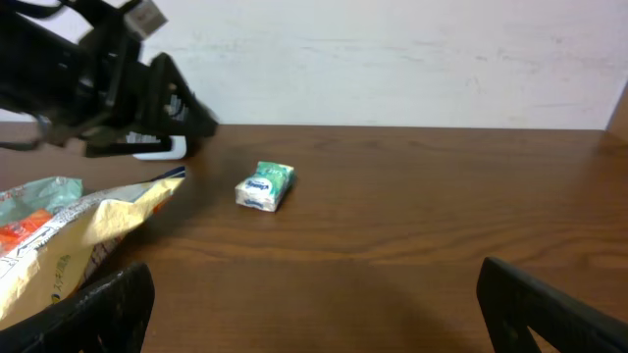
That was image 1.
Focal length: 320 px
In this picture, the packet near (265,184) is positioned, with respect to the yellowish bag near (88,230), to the right.
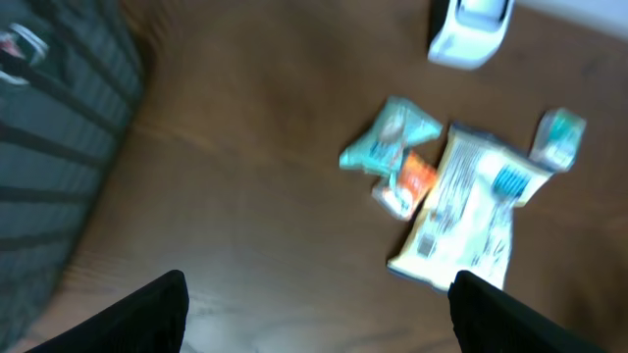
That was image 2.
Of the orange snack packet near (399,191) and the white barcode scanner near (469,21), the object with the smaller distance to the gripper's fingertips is the orange snack packet.
